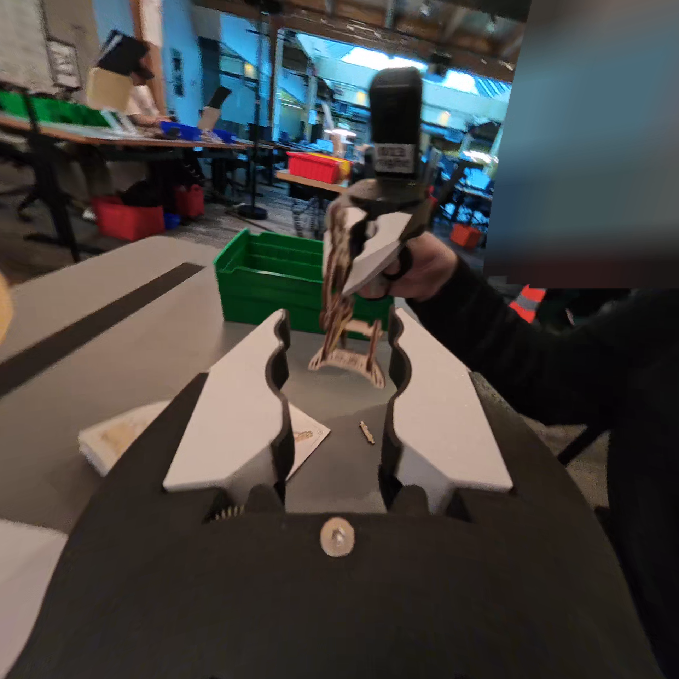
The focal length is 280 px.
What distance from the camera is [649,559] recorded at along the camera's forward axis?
0.715ft

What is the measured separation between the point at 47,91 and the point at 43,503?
1.637 meters

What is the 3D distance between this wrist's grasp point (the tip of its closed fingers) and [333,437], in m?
0.221

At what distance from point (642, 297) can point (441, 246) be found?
0.216 m

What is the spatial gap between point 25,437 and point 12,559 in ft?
0.377

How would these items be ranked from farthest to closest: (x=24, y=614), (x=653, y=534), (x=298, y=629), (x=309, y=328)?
(x=309, y=328), (x=653, y=534), (x=24, y=614), (x=298, y=629)

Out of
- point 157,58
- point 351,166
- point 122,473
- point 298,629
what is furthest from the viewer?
point 157,58

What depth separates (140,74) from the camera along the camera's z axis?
2863 millimetres

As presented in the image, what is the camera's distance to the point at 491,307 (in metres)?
0.343

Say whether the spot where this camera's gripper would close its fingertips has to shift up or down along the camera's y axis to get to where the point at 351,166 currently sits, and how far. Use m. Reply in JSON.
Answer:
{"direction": "up", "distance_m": 0.985}

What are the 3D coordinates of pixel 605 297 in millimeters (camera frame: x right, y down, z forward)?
(1980, -315, 2123)

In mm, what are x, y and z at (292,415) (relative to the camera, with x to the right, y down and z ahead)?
(-56, 92, 344)

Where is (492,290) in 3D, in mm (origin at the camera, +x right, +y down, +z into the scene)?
(187, -60, 347)

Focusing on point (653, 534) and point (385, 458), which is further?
point (653, 534)

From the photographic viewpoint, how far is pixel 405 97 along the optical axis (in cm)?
21.8

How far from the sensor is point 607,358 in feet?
1.042

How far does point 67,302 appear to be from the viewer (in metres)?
0.438

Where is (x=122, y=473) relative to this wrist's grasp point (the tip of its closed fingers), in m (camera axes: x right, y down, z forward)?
(-0.048, 0.045, -0.089)

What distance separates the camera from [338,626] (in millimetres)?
40

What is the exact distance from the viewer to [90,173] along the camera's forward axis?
2255 millimetres

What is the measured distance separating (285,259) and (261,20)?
3.742 m

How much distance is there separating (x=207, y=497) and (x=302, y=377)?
34.5cm

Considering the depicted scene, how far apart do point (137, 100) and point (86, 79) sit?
3.901m

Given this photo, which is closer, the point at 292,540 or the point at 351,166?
the point at 292,540

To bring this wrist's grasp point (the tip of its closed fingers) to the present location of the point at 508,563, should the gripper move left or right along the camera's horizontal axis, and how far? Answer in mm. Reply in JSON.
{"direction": "right", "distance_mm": 27}

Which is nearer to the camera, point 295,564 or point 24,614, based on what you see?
point 295,564

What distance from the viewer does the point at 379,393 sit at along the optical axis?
406mm
